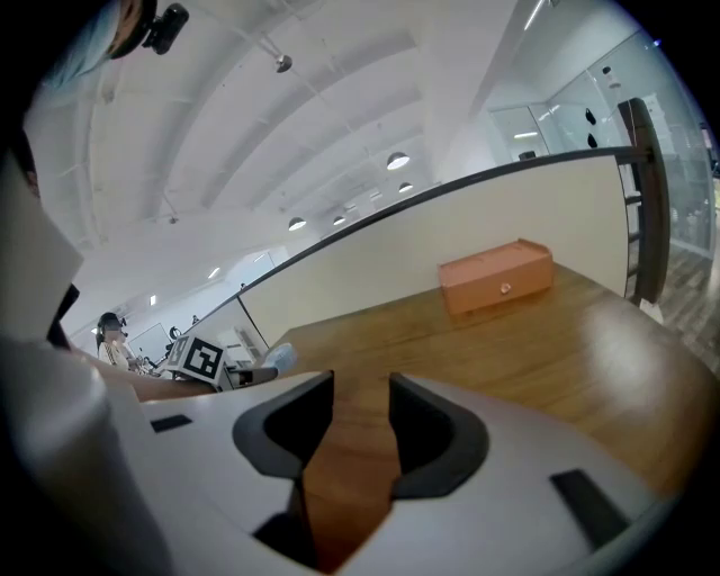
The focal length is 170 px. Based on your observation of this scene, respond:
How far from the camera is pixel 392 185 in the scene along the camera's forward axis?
478.8cm

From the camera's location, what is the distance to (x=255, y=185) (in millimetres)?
3182

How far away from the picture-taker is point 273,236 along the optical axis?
4864mm

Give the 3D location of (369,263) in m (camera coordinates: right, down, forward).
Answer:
(0.018, -0.080, 0.532)

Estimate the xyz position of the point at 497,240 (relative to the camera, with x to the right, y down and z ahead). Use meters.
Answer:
(0.375, -0.137, 0.393)

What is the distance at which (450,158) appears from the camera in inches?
117.48

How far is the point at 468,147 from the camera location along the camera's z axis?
232.6 centimetres

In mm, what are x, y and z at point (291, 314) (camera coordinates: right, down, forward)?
(-320, 113, 716)

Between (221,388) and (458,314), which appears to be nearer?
(221,388)

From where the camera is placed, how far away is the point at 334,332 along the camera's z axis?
1.705 feet

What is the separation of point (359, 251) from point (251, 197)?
15.011 ft

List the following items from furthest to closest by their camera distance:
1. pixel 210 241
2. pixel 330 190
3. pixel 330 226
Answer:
pixel 330 226, pixel 330 190, pixel 210 241

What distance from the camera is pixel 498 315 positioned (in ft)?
0.875

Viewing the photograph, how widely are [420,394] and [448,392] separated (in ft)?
0.044

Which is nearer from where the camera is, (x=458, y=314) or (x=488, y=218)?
(x=458, y=314)

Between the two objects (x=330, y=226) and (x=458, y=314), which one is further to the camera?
(x=330, y=226)

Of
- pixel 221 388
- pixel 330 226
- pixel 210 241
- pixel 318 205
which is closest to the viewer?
pixel 221 388

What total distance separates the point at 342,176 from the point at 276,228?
260.4 centimetres

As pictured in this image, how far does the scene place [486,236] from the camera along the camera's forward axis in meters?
0.401

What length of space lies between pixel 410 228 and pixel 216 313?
51.04 inches

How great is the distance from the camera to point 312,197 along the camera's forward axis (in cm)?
457.5

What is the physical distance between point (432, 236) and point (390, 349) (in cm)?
32.5

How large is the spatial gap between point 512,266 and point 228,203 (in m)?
5.039
